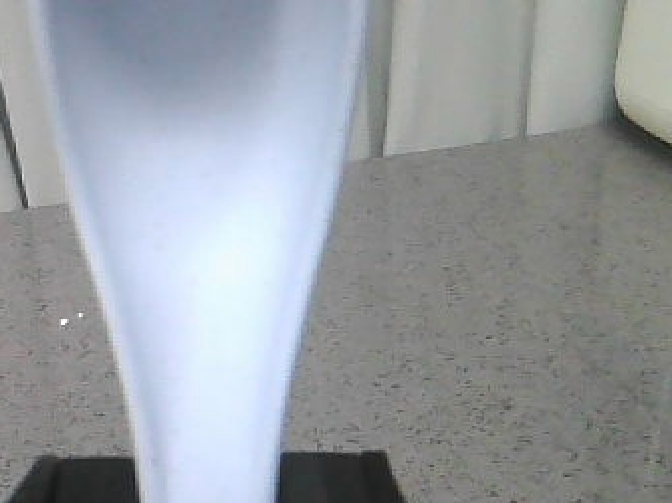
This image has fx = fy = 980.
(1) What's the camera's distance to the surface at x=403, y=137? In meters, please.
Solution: 0.820 meters
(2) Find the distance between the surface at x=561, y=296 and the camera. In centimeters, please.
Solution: 62.2 centimeters
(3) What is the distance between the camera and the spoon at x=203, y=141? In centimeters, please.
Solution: 11.4 centimeters
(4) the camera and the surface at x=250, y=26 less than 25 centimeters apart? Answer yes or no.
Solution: Yes
